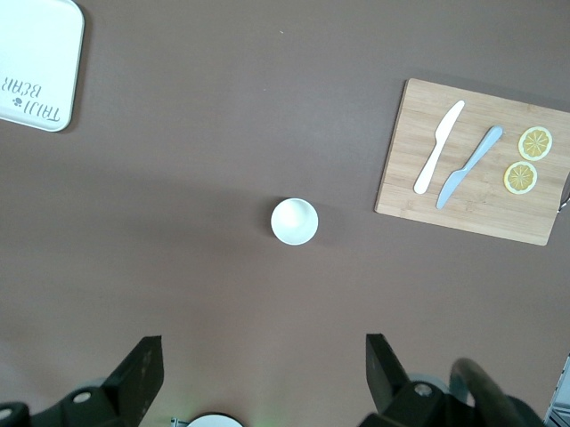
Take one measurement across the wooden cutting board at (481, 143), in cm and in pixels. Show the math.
True size ≈ 24.1 cm
Edge pixels: (463, 230), (492, 96)
Size in the image = √((492 - 463)² + (230 - 96)²) = 137 px
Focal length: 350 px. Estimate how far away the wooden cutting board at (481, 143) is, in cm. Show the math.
Distance = focal length · true size / size in the image = 350 · 24.1 / 137 = 61.6 cm
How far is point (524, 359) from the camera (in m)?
0.693
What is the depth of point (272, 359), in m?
0.690
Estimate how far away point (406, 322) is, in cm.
67.8
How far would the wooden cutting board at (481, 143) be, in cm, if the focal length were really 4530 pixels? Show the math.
Distance = focal length · true size / size in the image = 4530 · 24.1 / 137 = 796.9 cm
